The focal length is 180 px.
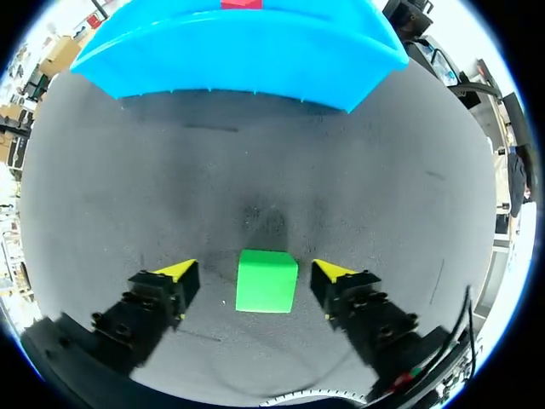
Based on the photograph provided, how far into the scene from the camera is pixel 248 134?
0.361 feet

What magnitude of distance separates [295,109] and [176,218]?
108 millimetres

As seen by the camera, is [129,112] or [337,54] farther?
[129,112]

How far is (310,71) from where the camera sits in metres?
0.082

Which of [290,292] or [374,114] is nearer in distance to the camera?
[290,292]

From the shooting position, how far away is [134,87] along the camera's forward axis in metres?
0.099

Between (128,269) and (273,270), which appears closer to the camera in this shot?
(273,270)

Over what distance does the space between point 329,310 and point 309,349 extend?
2.99 inches

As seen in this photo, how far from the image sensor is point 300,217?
0.108 meters

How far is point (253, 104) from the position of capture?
0.111 meters

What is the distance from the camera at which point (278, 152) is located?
0.110 m

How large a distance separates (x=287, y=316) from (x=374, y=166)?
4.82 inches

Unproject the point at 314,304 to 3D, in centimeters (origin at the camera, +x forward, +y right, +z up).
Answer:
(10.6, 3.6, -7.3)

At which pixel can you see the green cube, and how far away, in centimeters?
(266,281), 7.8 centimeters

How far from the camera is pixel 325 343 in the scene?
4.10 inches

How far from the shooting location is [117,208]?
0.107 metres

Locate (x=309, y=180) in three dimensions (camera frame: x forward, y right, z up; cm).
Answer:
(10.9, 2.9, 1.2)

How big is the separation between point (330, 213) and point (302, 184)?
0.085ft
